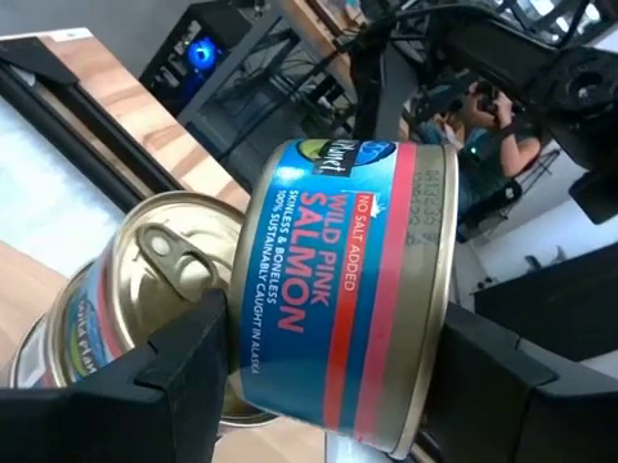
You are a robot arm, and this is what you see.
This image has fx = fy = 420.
Estimate how far from the lens the blue-labelled salmon tin @ x=344, y=275 is. Measure in meters. Round it.
Answer:
around 0.08m
Need depth of the spot at x=547, y=201 from the camera. Measure in meters. Round it.
Answer:
around 3.67m
From this vantage point, how far off is the spot at x=433, y=174 in meters? Round it.
Answer:
around 0.09m
What's nearer the camera in this picture, the spot at x=241, y=197 or the spot at x=339, y=216?
Answer:
the spot at x=339, y=216
please estimate depth for the spot at x=590, y=335
Measure in meters. Round it.
Answer:
around 2.60m
Report the depth value at the spot at x=608, y=104. Measure in meters. Round it.
Answer:
around 0.27m
